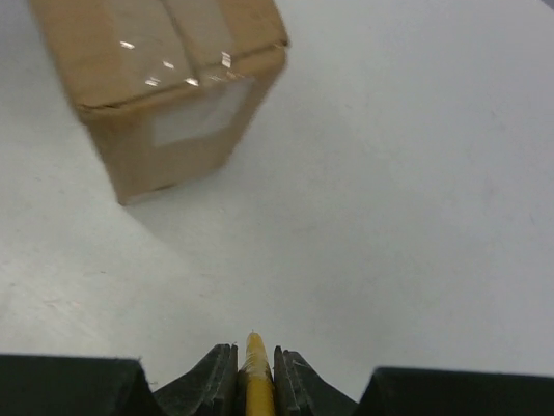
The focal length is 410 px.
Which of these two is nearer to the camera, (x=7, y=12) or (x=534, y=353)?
(x=7, y=12)

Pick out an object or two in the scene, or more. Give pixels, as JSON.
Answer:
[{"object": "slim yellow utility knife", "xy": [255, 373]}]

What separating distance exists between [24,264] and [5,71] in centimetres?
16.5

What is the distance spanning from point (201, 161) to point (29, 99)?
0.17 m

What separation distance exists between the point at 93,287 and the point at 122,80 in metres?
0.24

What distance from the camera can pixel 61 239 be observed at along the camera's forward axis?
33.9cm

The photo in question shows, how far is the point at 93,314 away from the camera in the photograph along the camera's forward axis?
13.52 inches

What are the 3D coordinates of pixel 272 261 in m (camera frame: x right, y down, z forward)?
(-0.005, 0.048, 0.373)

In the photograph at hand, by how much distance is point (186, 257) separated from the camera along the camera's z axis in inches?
14.11

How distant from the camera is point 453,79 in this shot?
1.339 feet

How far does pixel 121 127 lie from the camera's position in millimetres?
172

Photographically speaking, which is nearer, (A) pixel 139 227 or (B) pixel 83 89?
(B) pixel 83 89

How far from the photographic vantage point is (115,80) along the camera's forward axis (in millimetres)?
153

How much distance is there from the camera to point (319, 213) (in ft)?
1.25

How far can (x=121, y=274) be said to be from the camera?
0.35 m

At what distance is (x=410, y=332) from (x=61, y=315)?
31.5 centimetres

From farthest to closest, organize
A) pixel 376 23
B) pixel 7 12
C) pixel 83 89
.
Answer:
pixel 376 23 > pixel 7 12 > pixel 83 89

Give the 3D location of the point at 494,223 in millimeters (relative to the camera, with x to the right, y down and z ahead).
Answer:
(215, 15, 416)
